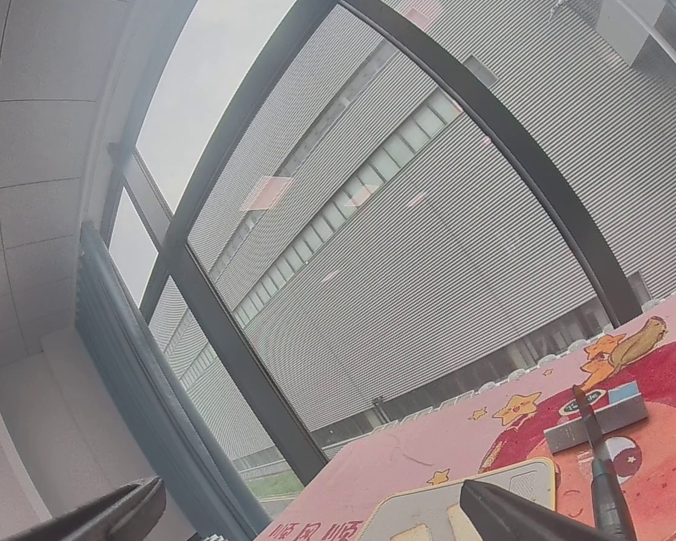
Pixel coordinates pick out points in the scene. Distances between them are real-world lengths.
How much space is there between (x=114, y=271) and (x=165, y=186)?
730mm

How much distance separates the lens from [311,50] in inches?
40.74

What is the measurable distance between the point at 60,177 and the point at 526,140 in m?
2.364

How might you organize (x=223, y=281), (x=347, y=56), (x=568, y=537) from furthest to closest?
(x=223, y=281), (x=347, y=56), (x=568, y=537)

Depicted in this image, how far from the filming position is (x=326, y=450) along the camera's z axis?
54.73 inches

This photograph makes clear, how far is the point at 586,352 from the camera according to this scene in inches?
17.26

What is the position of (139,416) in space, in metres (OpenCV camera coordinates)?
(-1.543, 1.086, 1.982)

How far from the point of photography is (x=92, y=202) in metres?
1.850

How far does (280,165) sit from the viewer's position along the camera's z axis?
1207mm

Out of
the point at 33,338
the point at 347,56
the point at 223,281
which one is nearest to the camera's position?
the point at 347,56

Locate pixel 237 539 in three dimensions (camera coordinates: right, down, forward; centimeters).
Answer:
(-61.5, 165.8, 145.5)

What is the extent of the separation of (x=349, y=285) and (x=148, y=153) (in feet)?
4.976

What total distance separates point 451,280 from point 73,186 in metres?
2.284

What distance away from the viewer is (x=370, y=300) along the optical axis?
1.113m

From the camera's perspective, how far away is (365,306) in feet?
3.706

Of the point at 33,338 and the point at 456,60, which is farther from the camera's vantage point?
the point at 33,338

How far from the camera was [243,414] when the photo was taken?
5.358ft

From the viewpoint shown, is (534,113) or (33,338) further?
(33,338)

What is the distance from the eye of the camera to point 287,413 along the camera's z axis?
142.8 cm

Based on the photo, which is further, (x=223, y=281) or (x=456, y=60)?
(x=223, y=281)

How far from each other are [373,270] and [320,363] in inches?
19.16

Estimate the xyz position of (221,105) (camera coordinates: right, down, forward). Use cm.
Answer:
(-49.7, -75.0, 130.0)

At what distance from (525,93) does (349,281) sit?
798mm
